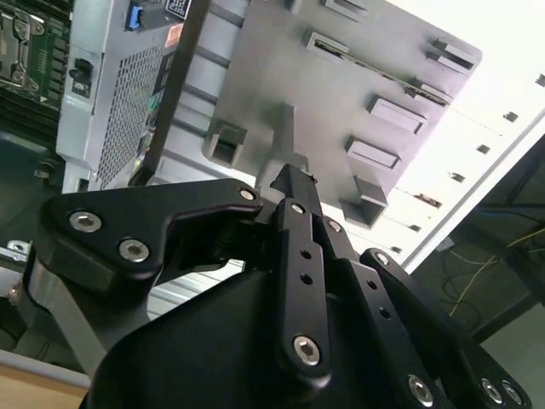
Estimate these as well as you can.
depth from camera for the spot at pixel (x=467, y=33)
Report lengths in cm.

30.7

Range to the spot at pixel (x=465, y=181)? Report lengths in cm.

38.7

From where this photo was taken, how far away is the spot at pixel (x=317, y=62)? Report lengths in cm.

31.7

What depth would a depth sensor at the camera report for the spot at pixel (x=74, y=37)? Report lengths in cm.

16.5

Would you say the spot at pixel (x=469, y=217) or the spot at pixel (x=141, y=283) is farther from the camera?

spot at pixel (x=469, y=217)

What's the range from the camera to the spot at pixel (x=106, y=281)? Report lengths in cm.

6.8

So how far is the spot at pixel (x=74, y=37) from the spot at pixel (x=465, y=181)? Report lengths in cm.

39.5

